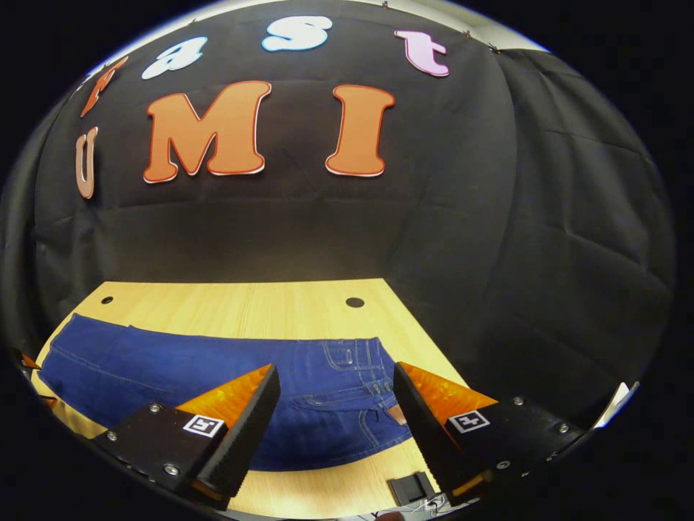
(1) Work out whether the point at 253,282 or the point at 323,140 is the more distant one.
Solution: The point at 253,282.
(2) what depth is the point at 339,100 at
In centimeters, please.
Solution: Roughly 50.9 cm.
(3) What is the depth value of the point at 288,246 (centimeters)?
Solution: Roughly 66.3 cm.
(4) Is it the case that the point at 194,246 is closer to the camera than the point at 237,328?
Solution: No.
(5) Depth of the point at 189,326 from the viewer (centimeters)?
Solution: Roughly 46.2 cm.
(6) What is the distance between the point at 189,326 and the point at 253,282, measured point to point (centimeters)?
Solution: Roughly 27.3 cm.
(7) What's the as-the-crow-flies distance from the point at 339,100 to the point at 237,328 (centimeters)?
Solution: Roughly 73.3 cm.
